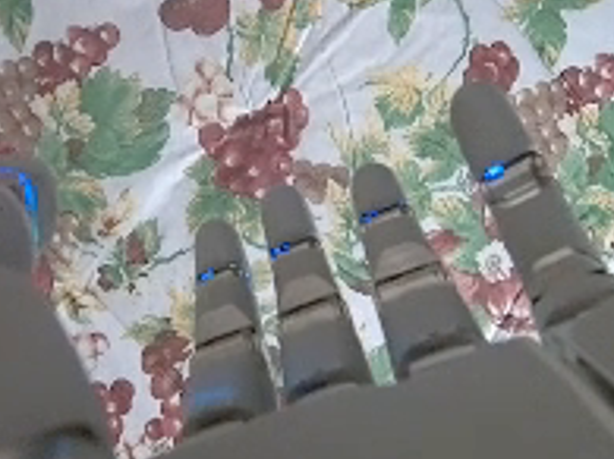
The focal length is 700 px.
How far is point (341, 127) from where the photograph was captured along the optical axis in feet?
1.837

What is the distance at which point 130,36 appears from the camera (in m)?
0.513

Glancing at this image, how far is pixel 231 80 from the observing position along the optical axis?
536 millimetres

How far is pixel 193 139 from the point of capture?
535 millimetres

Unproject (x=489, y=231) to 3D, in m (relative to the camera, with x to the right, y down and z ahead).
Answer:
(0.143, 0.000, 0.598)

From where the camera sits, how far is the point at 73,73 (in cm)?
50.9

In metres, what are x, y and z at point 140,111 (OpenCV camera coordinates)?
(-0.130, -0.084, 0.523)

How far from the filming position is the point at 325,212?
22.27 inches

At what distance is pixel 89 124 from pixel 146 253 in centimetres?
10.3

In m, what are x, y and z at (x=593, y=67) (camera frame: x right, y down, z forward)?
(0.226, -0.122, 0.602)

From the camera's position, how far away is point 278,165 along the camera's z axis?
1.814 feet

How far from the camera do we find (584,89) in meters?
0.604

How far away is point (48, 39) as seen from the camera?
502mm

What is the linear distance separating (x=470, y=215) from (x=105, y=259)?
0.297 meters

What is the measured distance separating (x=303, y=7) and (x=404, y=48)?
0.086 meters
